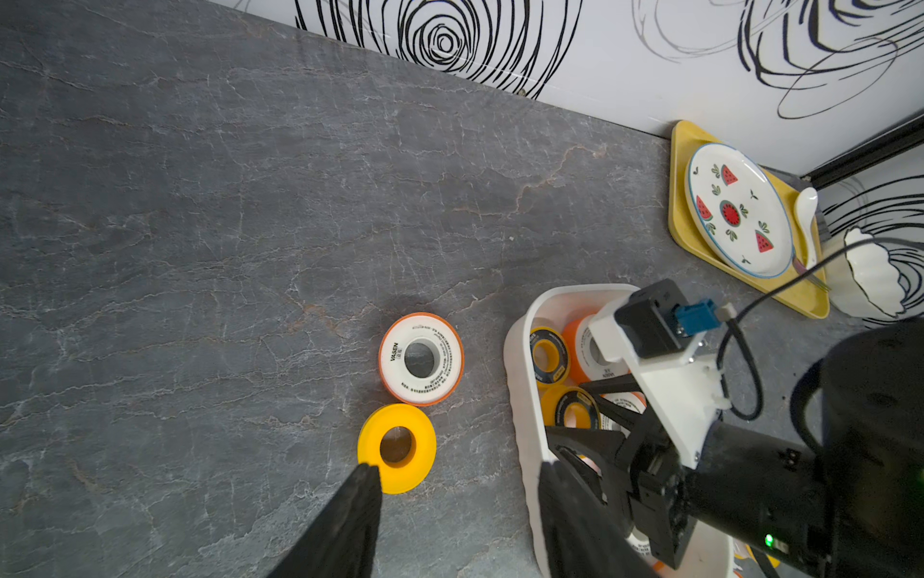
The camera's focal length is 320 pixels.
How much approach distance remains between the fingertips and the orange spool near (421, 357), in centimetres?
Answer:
~17.1 centimetres
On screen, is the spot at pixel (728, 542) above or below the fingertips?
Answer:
below
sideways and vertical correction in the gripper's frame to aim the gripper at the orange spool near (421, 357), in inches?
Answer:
1.3 inches to the left; 3.6 inches down
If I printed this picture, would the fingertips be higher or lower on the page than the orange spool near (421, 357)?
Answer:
lower
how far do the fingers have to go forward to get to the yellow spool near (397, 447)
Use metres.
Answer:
~0.118 metres
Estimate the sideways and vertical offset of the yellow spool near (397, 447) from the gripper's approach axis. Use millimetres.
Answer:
49 millimetres to the left; 134 millimetres down
